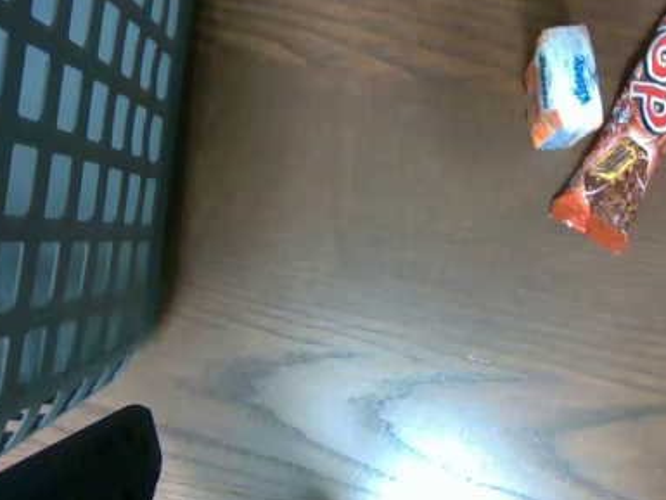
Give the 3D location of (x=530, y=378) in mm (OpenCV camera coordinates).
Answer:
(126, 82, 346)

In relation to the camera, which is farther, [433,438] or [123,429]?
[433,438]

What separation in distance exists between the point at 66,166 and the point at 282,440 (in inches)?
8.57

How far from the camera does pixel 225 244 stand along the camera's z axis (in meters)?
0.385

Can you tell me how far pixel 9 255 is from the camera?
8.76 inches

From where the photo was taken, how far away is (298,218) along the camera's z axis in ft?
1.231

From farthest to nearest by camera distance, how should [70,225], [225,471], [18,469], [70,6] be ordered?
1. [225,471]
2. [70,225]
3. [70,6]
4. [18,469]

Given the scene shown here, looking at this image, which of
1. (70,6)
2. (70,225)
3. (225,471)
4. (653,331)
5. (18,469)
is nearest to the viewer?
(18,469)

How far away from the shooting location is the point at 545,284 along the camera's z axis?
1.129 ft

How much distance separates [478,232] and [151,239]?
0.201m

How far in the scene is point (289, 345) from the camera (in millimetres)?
377

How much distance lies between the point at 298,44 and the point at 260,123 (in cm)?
5.8

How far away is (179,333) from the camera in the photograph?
391mm

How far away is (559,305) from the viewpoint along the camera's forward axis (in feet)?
1.123

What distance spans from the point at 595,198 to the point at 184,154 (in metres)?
0.266

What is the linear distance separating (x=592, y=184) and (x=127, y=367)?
322mm

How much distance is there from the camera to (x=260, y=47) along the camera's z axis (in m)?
0.380

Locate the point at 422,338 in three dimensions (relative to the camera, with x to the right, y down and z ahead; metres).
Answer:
(0.059, 0.057, 0.360)

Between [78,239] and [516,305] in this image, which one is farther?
[516,305]

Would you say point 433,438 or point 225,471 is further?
point 225,471

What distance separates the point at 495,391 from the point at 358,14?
0.261 metres

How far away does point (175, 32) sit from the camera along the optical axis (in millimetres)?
345

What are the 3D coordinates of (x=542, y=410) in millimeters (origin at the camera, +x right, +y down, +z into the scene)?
(134, 103, 345)
